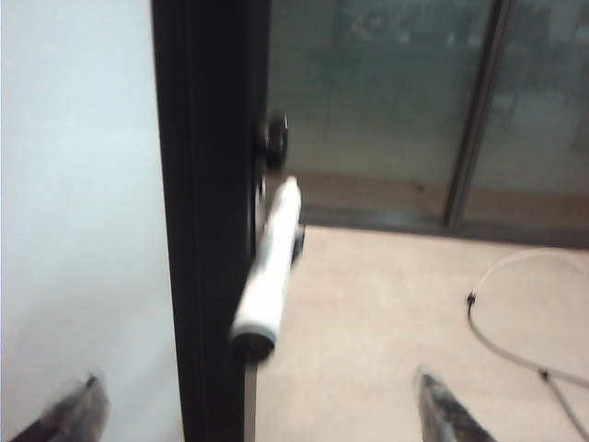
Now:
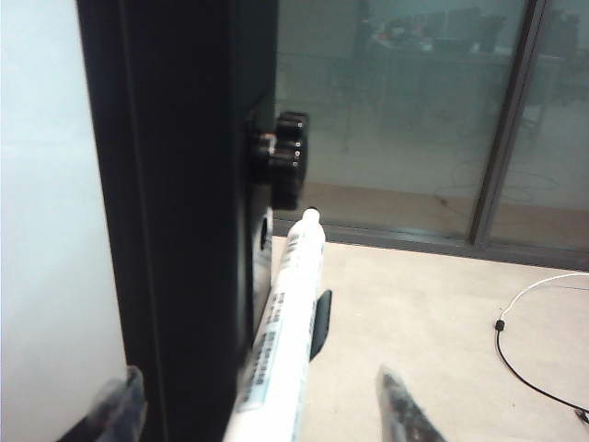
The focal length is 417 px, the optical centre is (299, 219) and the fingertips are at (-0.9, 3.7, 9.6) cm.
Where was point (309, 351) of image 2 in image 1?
[290, 264]
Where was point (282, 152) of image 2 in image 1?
[273, 141]
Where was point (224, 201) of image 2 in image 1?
[240, 167]
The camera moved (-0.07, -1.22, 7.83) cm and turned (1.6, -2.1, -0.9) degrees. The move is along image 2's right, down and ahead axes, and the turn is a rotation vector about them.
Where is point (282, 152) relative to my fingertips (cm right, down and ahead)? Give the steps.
Match in image 1: (273, 141)
Lens distortion: small
Corrected for the turn = (273, 141) rotated by (-1.6, 2.1, 0.9) degrees = (290, 153)
Disparity in x = 290 - 282 = 8 px, too small to triangulate
Depth ~ 8.4 cm
Right of the camera = (x - centre x) * depth / focal length = (282 - 299) * 8.4 / 417 = -0.3 cm
Down from the camera = (y - centre y) * depth / focal length = (152 - 219) * 8.4 / 417 = -1.3 cm
From the fingertips = (right, down, depth) - fingertips = (-0.3, -1.3, 8.4) - (-0.9, 3.7, 9.6) = (0.6, -5.0, -1.2) cm
Would closing now pinch that exact spot? no
